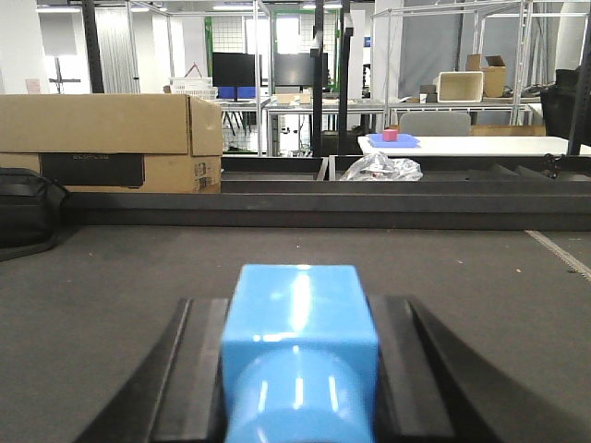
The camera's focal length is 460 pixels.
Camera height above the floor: 342 millimetres
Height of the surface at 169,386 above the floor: 286 millimetres
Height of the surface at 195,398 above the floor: 286 millimetres
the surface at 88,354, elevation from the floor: 0 millimetres
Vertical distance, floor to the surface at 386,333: 288 millimetres
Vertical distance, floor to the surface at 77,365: 0 millimetres
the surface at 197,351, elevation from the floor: 288 millimetres
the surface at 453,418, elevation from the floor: 286 millimetres
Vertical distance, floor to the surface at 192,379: 287 millimetres
